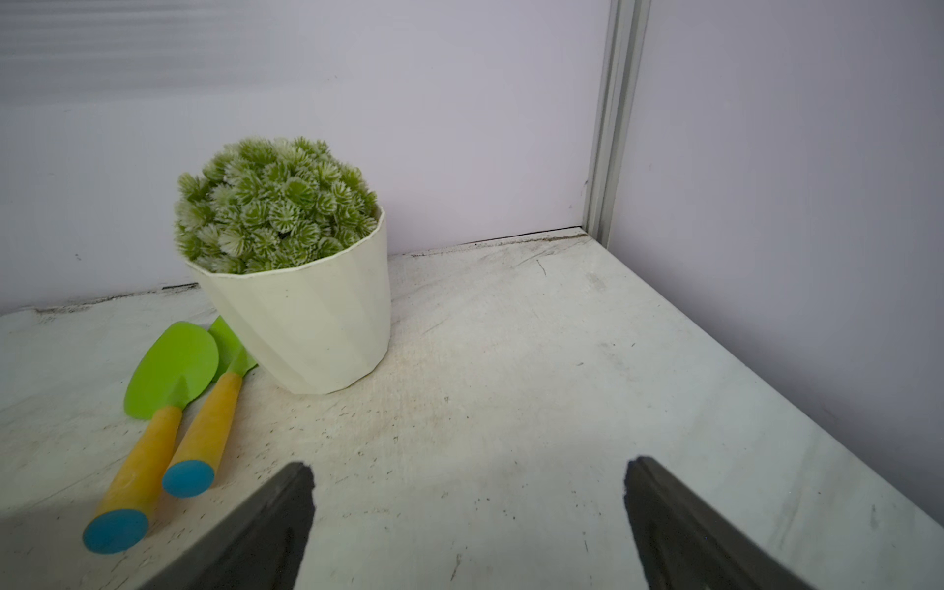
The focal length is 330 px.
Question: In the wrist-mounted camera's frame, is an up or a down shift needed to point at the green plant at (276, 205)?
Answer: up

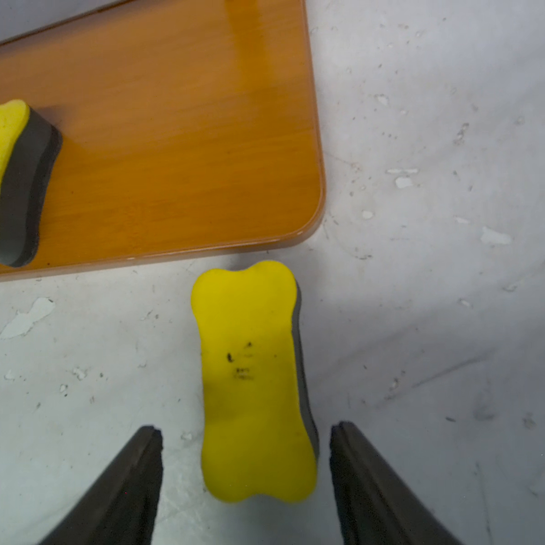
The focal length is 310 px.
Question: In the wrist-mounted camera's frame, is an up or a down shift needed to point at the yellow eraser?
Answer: up

